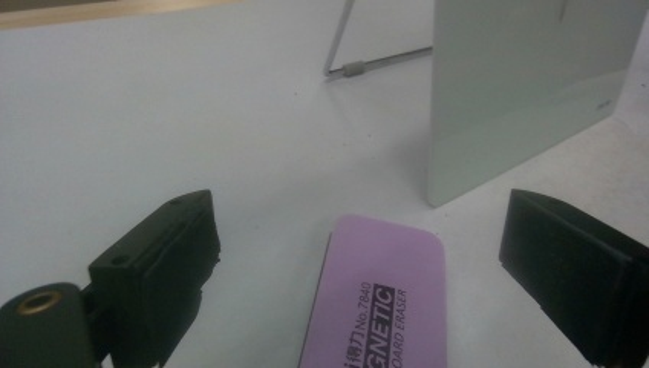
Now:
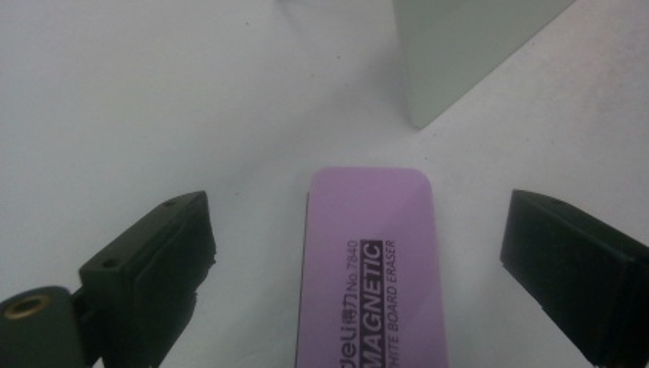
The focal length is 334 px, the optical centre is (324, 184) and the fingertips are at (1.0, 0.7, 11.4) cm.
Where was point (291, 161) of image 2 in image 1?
[312, 210]
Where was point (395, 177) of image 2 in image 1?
[413, 234]
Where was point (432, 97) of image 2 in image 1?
[449, 181]
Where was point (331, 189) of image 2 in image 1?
[353, 232]
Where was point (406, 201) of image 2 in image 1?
[421, 257]
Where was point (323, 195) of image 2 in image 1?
[344, 236]
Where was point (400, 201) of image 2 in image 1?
[415, 256]
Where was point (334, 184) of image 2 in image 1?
[356, 229]
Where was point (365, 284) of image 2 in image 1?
[374, 326]
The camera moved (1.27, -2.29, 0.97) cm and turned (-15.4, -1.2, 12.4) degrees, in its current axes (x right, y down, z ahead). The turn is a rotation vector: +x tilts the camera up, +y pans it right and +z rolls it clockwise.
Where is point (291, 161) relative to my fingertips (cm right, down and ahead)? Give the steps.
Same point in image 1: (312, 210)
Lens distortion: small
With the camera's turn undone = (312, 210) rotated by (15.4, 1.2, -12.4) degrees = (315, 121)
Disparity in y = 121 - 161 = -40 px
Pixels from centre = 121 - 184 = -63 px
Depth = (focal length × move down - pixels from centre × move ahead) / disparity = (334 × (-2.29) - (-63) × 0.97) / (-40) = (-764.86 - (-61.11)) / (-40) = -703.75 / (-40) = 17.6 cm
Right of the camera = (x - centre x) × depth / focal length = (291 - 324) × 17.6 / 334 = -1.7 cm
Down from the camera = (y - centre y) × depth / focal length = (161 - 184) × 17.6 / 334 = -1.2 cm
From the fingertips = (right, down, depth) - fingertips = (-1.7, -1.2, 17.6) - (1.0, 0.7, 11.4) = (-2.7, -1.9, 6.2) cm
Between the fingers? no
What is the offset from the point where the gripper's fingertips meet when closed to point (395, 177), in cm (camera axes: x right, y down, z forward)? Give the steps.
Same point in image 1: (413, 234)
Lens distortion: small
With the camera's turn undone = (413, 234) rotated by (15.4, 1.2, -12.4) degrees = (420, 123)
Disparity in y = 123 - 177 = -54 px
Pixels from centre = 123 - 184 = -61 px
Depth = (focal length × move down - pixels from centre × move ahead) / disparity = (334 × (-2.29) - (-61) × 0.97) / (-54) = (-764.86 - (-59.17)) / (-54) = -705.69 / (-54) = 13.1 cm
Right of the camera = (x - centre x) × depth / focal length = (395 - 324) × 13.1 / 334 = 2.8 cm
Down from the camera = (y - centre y) × depth / focal length = (177 - 184) × 13.1 / 334 = -0.3 cm
From the fingertips = (right, down, depth) - fingertips = (2.8, -0.3, 13.1) - (1.0, 0.7, 11.4) = (1.8, -1.0, 1.7) cm
Between the fingers? no
